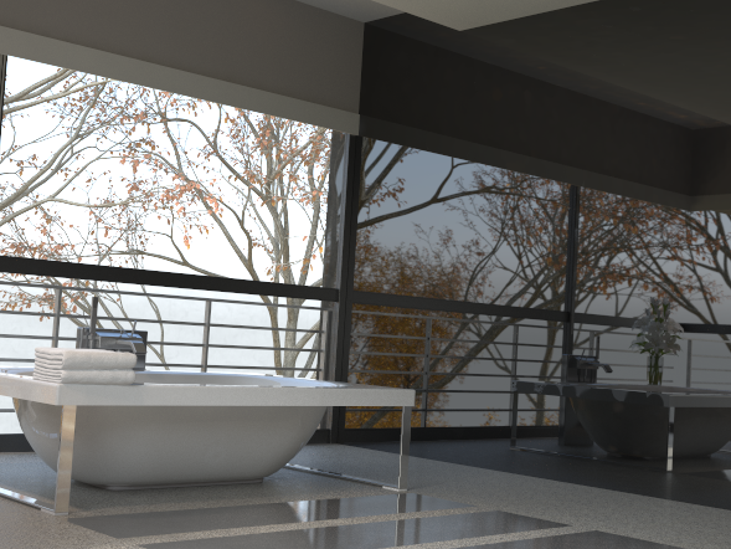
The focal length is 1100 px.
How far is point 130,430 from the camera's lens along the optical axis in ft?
15.6

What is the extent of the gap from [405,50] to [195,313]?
2662 millimetres

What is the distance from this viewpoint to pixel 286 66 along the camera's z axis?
24.3ft

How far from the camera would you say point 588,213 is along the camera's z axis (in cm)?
630

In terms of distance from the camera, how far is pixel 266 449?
5.29 meters

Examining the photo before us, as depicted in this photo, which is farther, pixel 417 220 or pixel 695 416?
pixel 417 220

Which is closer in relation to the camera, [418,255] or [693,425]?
[693,425]

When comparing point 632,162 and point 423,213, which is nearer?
point 632,162

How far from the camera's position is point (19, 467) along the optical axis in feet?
18.2

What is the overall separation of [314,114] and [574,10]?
1961mm

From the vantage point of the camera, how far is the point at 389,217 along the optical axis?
7.52 m

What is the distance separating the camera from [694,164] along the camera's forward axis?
5.82 meters

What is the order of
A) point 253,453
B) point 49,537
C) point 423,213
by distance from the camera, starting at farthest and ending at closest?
point 423,213, point 253,453, point 49,537

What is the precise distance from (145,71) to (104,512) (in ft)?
10.4

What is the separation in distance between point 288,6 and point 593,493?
12.4 feet

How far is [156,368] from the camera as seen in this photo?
8255 millimetres

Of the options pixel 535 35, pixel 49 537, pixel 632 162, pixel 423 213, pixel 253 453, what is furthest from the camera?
pixel 423 213

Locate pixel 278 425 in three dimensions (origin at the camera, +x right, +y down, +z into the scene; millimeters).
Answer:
(-414, 720, 5267)

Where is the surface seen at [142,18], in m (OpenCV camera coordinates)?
(-1.35, -1.55, 6.65)

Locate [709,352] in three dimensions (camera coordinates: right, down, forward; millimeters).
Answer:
(1775, 400, 5664)

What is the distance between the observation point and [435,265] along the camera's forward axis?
7.16 metres

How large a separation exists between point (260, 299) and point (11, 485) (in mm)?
4308

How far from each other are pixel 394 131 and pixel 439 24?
782 mm
